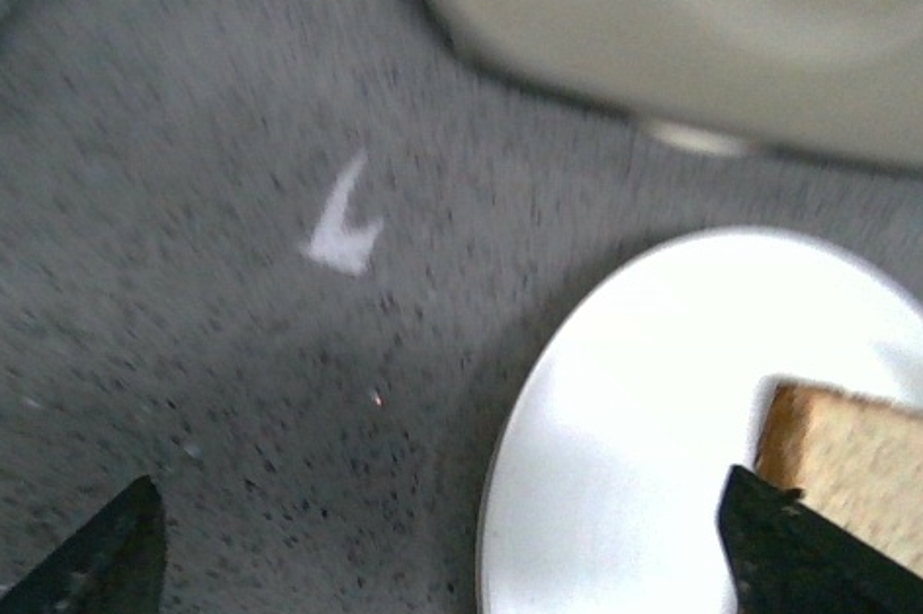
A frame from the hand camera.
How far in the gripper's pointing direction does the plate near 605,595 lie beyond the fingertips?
7.5 cm
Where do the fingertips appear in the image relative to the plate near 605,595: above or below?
above
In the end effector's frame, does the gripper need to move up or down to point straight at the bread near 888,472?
down
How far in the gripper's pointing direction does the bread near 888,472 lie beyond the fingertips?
10.4 cm
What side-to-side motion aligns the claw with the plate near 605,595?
right 5.8 cm
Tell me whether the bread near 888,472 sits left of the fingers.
no
